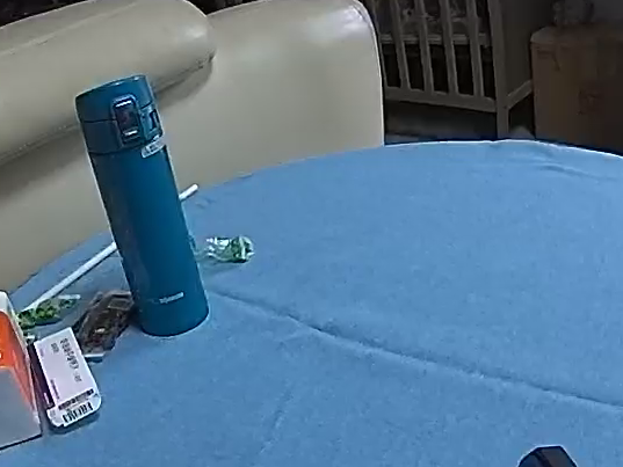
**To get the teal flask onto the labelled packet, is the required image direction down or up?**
down

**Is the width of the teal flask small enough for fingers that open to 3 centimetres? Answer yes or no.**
no

